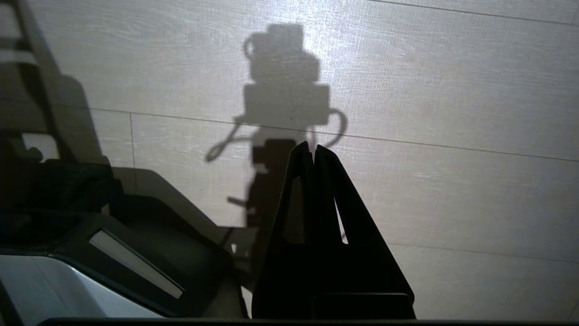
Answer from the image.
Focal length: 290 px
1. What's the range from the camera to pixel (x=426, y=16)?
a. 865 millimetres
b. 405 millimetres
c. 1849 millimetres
b
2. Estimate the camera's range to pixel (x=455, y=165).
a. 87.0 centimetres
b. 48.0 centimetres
b
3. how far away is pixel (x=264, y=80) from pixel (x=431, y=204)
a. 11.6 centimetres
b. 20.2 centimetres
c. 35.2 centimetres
c
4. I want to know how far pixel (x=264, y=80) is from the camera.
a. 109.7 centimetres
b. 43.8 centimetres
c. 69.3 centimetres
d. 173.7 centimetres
b
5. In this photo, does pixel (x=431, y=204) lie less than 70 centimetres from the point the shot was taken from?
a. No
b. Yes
b
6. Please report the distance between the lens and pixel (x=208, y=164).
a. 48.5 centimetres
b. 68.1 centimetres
a
